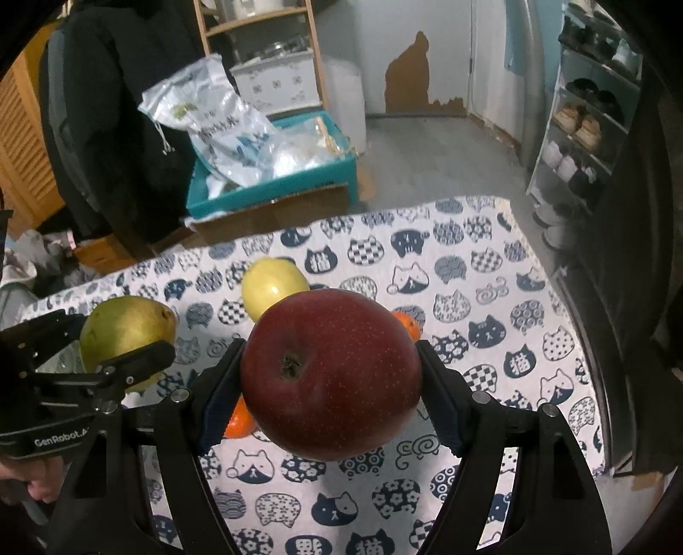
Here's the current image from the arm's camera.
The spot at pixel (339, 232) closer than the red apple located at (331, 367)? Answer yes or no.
no
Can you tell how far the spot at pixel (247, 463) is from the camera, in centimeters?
~19.8 centimeters
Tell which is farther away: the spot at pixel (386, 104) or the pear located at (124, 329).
the spot at pixel (386, 104)
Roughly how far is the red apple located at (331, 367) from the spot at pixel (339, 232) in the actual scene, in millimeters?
~250 millimeters
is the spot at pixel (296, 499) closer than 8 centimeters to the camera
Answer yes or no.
no
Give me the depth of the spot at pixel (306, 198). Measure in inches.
~20.2 inches
